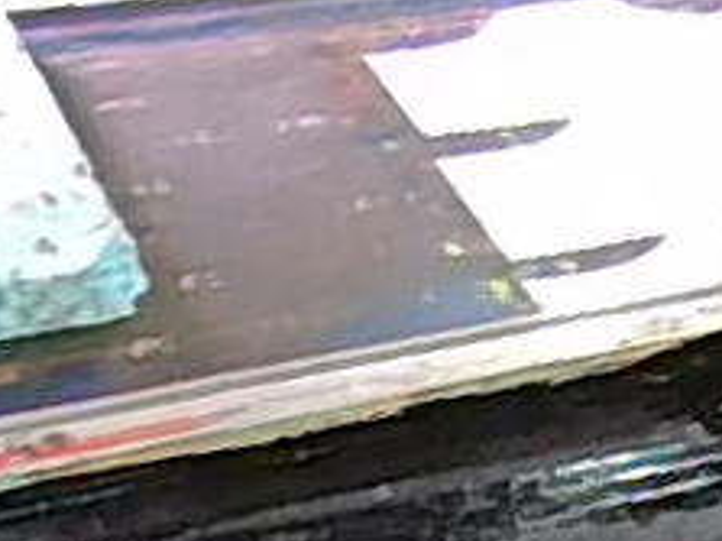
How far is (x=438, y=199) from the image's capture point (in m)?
1.101

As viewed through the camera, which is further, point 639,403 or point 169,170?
point 169,170

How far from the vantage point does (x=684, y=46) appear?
1299mm

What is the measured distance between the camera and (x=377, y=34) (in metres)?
1.305

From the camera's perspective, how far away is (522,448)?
89.0 cm

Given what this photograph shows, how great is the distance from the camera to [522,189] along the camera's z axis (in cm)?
111.6

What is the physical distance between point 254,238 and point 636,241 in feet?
0.709

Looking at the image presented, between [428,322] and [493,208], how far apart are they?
4.77 inches

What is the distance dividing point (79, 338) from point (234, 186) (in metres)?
0.184

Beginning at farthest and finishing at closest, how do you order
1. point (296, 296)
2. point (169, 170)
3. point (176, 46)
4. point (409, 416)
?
point (176, 46) → point (169, 170) → point (296, 296) → point (409, 416)

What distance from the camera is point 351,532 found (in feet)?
2.751

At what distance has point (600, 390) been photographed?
36.27 inches

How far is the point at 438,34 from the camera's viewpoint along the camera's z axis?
51.39 inches

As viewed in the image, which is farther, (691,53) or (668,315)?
(691,53)

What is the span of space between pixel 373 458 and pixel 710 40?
553 millimetres

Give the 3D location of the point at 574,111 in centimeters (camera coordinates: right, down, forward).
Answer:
(13.7, -10.2, 120.7)

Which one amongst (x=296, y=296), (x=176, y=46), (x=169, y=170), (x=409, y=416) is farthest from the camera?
(x=176, y=46)

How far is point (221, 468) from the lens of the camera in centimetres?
85.6

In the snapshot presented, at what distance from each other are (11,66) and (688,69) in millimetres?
443

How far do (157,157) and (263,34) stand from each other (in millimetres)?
183

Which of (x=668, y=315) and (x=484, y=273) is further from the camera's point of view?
(x=484, y=273)

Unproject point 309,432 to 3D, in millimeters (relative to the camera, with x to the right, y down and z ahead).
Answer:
(-24, 75, 874)

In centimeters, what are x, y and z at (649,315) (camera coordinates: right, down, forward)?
(14.5, 2.3, 94.6)
